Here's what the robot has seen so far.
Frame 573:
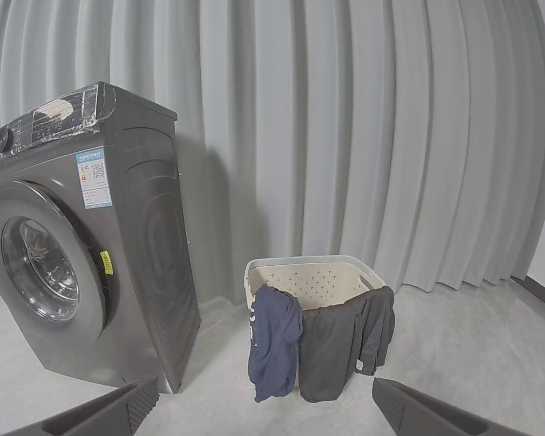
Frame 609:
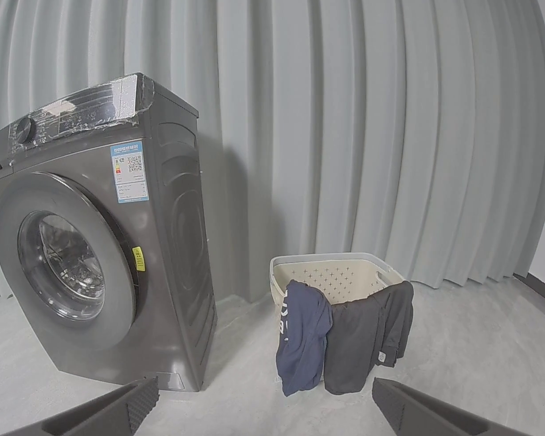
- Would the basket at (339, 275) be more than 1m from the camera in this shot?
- no
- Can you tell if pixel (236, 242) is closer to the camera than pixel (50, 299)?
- no
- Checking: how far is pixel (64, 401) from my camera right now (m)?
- about 0.431m
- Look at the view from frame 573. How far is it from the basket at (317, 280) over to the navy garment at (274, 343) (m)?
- about 0.365m
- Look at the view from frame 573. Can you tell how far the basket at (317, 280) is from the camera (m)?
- about 0.780m
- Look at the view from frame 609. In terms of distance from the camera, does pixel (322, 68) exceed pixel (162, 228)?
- yes
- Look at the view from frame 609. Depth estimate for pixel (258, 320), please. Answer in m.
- about 0.938m
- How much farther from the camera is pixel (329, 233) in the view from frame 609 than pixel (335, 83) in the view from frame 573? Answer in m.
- 0.203m
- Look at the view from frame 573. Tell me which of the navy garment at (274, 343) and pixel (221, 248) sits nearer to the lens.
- the navy garment at (274, 343)
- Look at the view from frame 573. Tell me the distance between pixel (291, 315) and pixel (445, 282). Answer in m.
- about 1.229m
